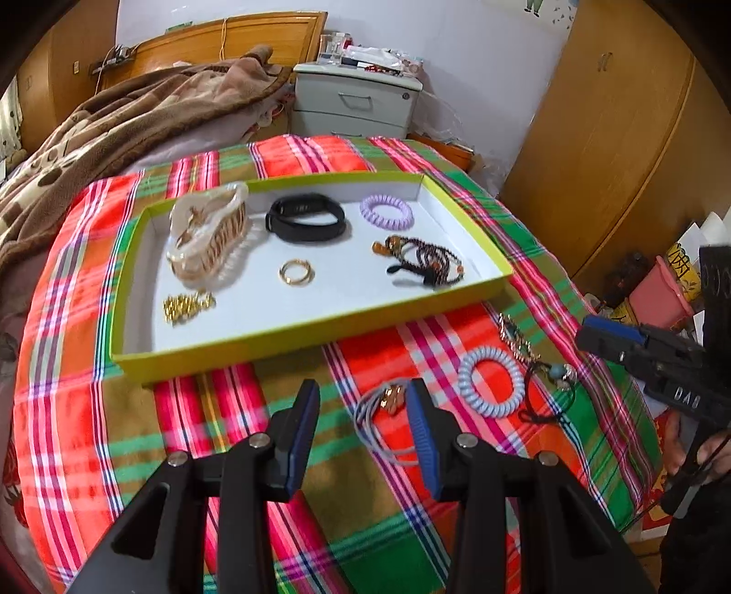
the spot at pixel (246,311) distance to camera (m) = 0.171
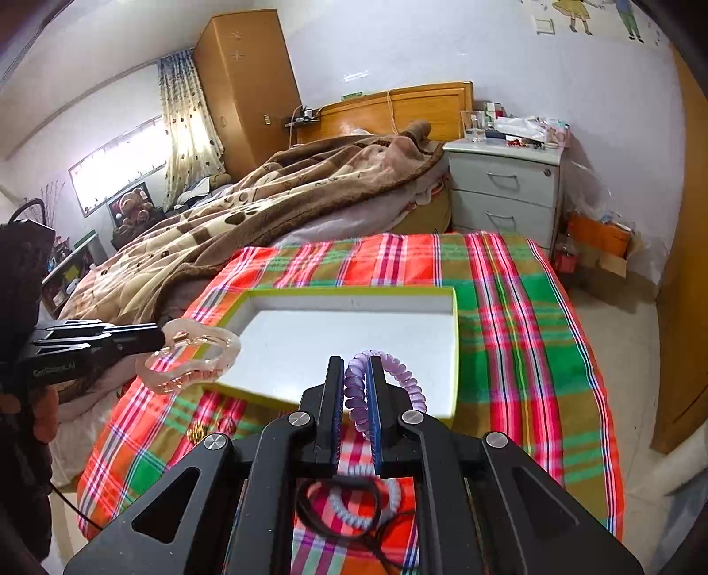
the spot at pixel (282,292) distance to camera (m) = 0.353
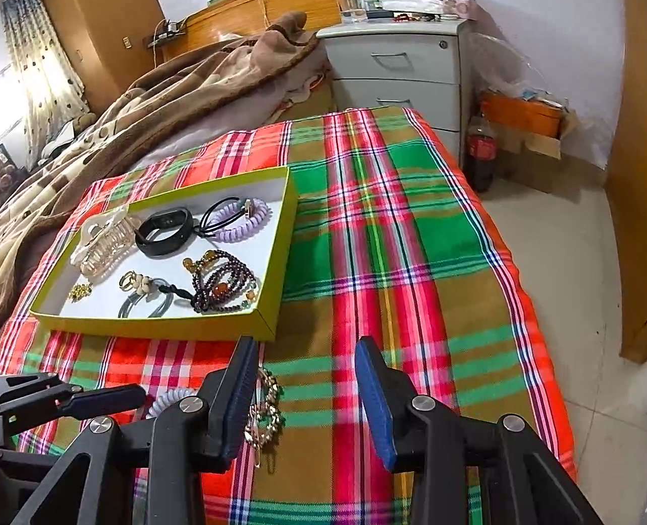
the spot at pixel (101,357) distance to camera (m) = 0.199
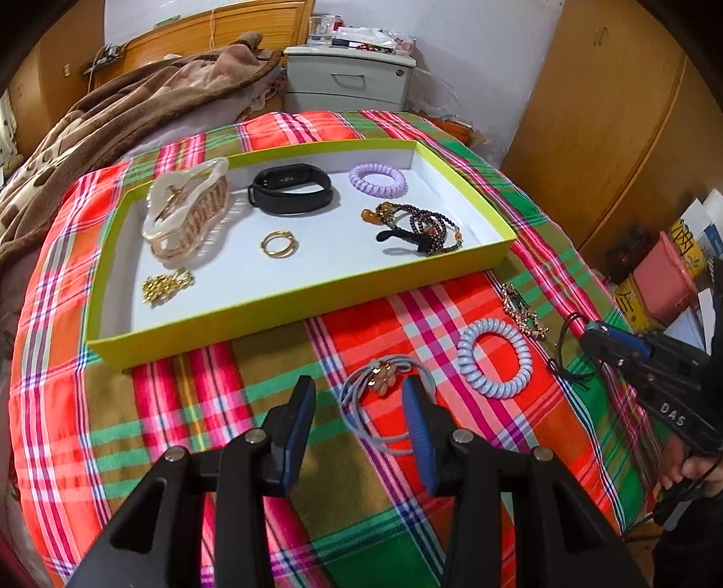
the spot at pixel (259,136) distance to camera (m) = 0.259
